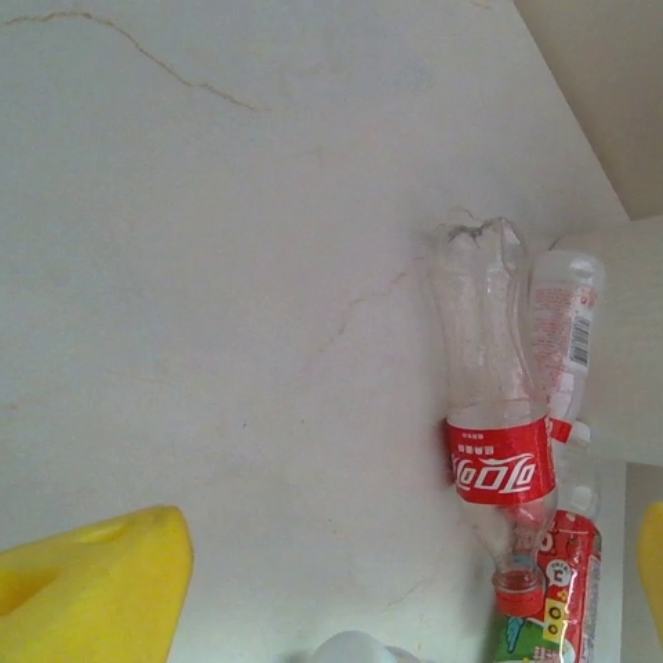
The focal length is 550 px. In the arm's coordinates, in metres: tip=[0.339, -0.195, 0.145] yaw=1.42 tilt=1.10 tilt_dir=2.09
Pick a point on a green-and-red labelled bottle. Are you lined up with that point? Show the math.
Green-and-red labelled bottle: pixel (569, 596)
Where the gripper would land if it went straight down: (64, 481)
Offset right in the picture ≈ 0.291 m
Offset up in the picture ≈ -0.104 m
Picture right, in the arm's axes = (cos(yaw), sin(yaw)) = (cos(1.42), sin(1.42)) = (0.150, 0.989)
Picture up, in the arm's axes = (-sin(yaw), cos(yaw)) = (-0.989, 0.150)
Move = offset right * picture right + offset up * picture up = 0.291 * (0.150, 0.989) + (-0.104) * (-0.989, 0.150) = (0.147, 0.272) m
Target = tip + move = (0.339, -0.195) + (0.147, 0.272) = (0.486, 0.077) m
Distance to move = sqrt(0.147^2 + 0.272^2) = 0.309 m
Lined up (within 0.02 m)? 0.309 >= 0.02, so no
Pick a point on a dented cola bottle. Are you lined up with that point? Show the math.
Dented cola bottle: pixel (493, 457)
Where the gripper would land if it went straight down: (64, 481)
Offset right in the picture ≈ 0.206 m
Offset up in the picture ≈ -0.008 m, after correcting for the viewing angle (in raw pixels, the point is above the landing spot)
Picture right, in the arm's axes = (cos(yaw), sin(yaw)) = (cos(1.42), sin(1.42)) = (0.150, 0.989)
Picture up, in the arm's axes = (-sin(yaw), cos(yaw)) = (-0.989, 0.150)
Move = offset right * picture right + offset up * picture up = 0.206 * (0.150, 0.989) + (-0.008) * (-0.989, 0.150) = (0.039, 0.203) m
Target = tip + move = (0.339, -0.195) + (0.039, 0.203) = (0.378, 0.008) m
Distance to move = sqrt(0.039^2 + 0.203^2) = 0.207 m
Lined up (within 0.02 m)? 0.207 >= 0.02, so no
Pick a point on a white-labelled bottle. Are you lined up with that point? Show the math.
White-labelled bottle: pixel (565, 325)
Where the gripper would land if it went straight down: (64, 481)
Offset right in the picture ≈ 0.310 m
Offset up in the picture ≈ 0.078 m
Picture right, in the arm's axes = (cos(yaw), sin(yaw)) = (cos(1.42), sin(1.42)) = (0.150, 0.989)
Picture up, in the arm's axes = (-sin(yaw), cos(yaw)) = (-0.989, 0.150)
Move = offset right * picture right + offset up * picture up = 0.310 * (0.150, 0.989) + 0.078 * (-0.989, 0.150) = (-0.031, 0.318) m
Target = tip + move = (0.339, -0.195) + (-0.031, 0.318) = (0.308, 0.123) m
Distance to move = sqrt((-0.031)^2 + 0.318^2) = 0.320 m
Lined up (within 0.02 m)? 0.320 >= 0.02, so no
